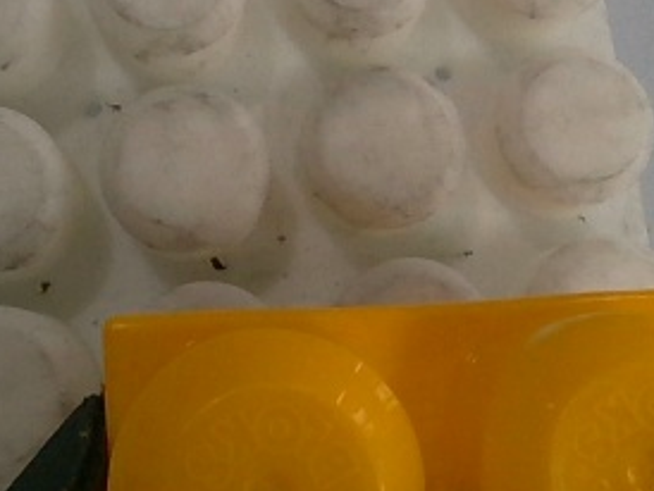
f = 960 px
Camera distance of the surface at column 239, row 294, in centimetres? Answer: ~14 centimetres.
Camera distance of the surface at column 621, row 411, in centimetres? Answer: ~8 centimetres.
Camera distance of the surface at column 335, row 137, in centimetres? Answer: ~15 centimetres.
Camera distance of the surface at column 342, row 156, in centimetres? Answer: ~15 centimetres.
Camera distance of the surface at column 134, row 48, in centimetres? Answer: ~15 centimetres.
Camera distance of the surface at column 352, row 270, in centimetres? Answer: ~15 centimetres.
